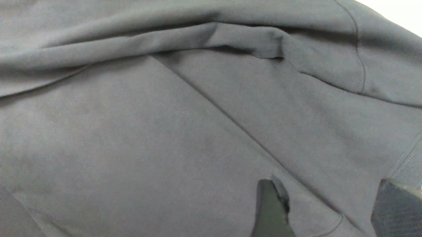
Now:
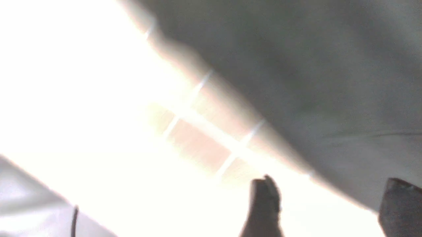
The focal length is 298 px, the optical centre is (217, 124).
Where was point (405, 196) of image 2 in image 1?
on the gripper
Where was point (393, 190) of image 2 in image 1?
on the gripper
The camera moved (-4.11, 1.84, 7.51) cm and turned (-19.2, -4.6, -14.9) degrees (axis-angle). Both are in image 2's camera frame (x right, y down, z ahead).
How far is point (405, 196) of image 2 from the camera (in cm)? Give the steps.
Same point in image 1: it moves with the camera, so can't triangulate
Estimated depth ≈ 9.6 cm
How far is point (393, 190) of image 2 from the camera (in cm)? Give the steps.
Same point in image 1: it moves with the camera, so can't triangulate
Estimated depth ≈ 10.4 cm
